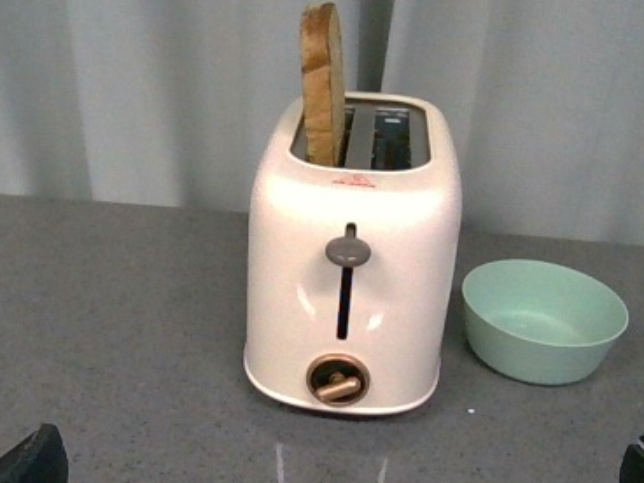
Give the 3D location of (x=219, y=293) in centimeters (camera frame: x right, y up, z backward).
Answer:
(-8.9, -4.5, -60.3)

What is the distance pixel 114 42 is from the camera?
675 mm

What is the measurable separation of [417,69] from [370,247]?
34.4 centimetres

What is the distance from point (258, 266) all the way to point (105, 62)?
0.374 m

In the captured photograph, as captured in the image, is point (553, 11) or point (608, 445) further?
point (553, 11)

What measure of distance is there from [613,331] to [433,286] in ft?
0.613

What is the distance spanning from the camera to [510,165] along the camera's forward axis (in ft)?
2.352

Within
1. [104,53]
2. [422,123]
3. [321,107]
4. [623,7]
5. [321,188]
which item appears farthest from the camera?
[104,53]

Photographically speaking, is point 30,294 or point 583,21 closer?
point 30,294

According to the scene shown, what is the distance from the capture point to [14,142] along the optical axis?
74.4cm

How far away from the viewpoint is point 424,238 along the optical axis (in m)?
0.388

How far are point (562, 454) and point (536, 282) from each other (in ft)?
0.565

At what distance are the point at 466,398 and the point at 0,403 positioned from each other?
322 millimetres

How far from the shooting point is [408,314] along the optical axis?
16.04 inches

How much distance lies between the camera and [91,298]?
1.911 feet

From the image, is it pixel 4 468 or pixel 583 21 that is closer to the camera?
pixel 4 468

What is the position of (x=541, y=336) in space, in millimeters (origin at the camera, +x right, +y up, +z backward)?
(173, -76, -560)

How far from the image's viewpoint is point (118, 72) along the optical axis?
27.18 inches

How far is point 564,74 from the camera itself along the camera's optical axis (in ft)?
2.185

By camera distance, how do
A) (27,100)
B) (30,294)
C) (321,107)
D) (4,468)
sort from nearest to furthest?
(4,468) → (321,107) → (30,294) → (27,100)

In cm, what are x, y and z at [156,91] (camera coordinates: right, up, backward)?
(-16.4, 14.7, -69.8)

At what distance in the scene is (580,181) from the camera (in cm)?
71.5

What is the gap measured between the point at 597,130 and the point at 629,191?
78mm
